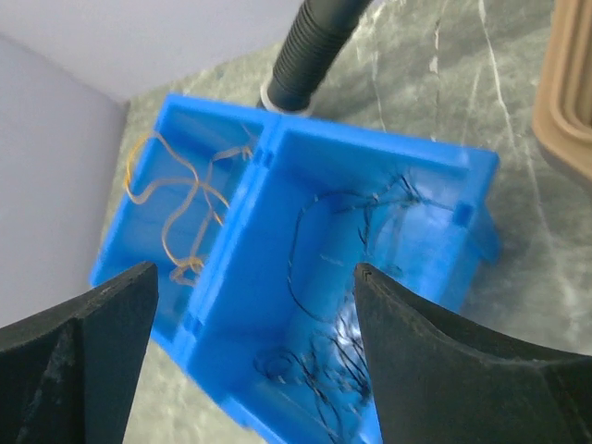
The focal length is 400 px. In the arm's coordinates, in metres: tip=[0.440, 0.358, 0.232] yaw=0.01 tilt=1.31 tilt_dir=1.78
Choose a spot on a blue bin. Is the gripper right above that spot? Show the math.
Blue bin: at (352, 194)
Going straight down, the gripper lands at: (433, 324)
Offset right in the image ≈ -0.049 m
Offset up in the image ≈ 0.116 m
Image right, in the arm's axes = (cos(yaw), sin(yaw)) = (cos(0.01), sin(0.01)) = (1.000, 0.010)
Image up, in the arm's axes = (-sin(yaw), cos(yaw)) = (-0.010, 1.000)
Move = offset right × image right + offset up × image up = -0.049 × (1.000, 0.010) + 0.116 × (-0.010, 1.000) = (-0.050, 0.116) m
New position = tip + move = (0.440, 0.358) + (-0.050, 0.116) = (0.390, 0.474) m
Length of the move = √((-0.050)² + 0.116²) = 0.126 m
Lined up (within 0.02 m)? 0.126 ≥ 0.02, so no
